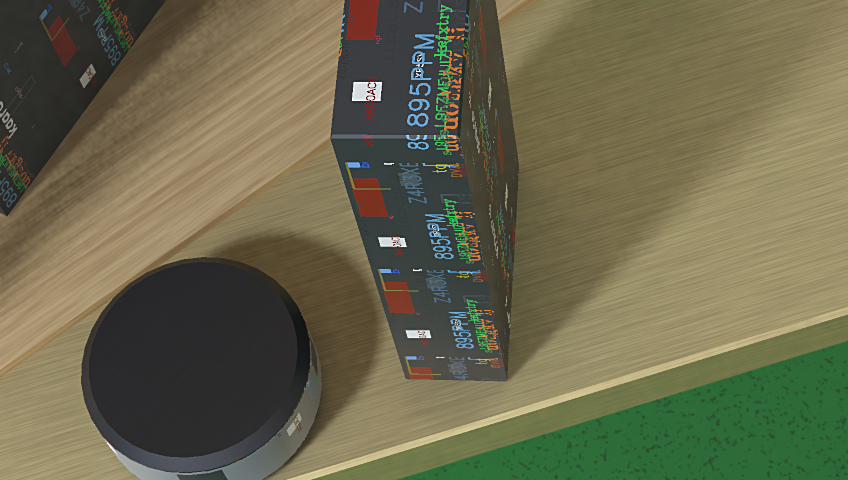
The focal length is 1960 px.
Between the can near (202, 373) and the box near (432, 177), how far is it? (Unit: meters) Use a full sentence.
The segment joining the box near (432, 177) and the can near (202, 373) has a length of 0.159 meters.

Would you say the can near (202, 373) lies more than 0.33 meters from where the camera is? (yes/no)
Yes.

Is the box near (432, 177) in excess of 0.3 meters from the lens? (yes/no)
Yes.

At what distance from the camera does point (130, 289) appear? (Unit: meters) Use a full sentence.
In camera coordinates, point (130, 289) has a depth of 0.727 meters.

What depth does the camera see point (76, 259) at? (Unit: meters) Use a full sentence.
Along the camera's viewing axis, point (76, 259) is 0.770 meters out.

